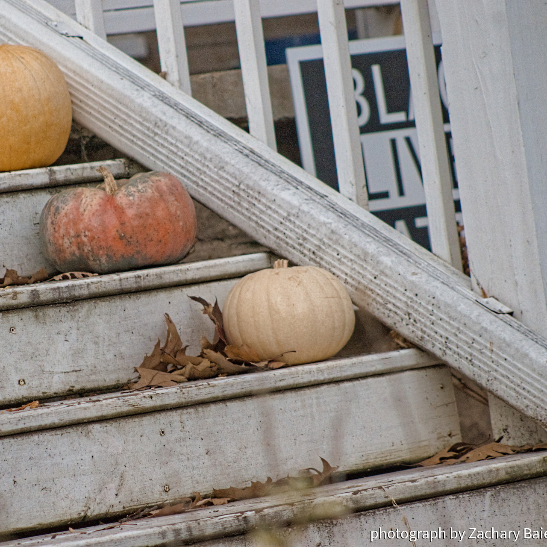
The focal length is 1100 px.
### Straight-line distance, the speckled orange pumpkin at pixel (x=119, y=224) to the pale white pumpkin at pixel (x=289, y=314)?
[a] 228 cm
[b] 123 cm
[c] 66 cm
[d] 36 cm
d

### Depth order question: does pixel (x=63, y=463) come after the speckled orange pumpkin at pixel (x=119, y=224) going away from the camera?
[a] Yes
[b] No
b

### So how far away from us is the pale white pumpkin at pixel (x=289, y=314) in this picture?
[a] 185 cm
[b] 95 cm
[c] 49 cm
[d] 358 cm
a

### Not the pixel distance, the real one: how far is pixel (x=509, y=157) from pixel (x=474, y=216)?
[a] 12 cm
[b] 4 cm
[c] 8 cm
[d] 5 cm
a

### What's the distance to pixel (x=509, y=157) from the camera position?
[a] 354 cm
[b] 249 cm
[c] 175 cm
c

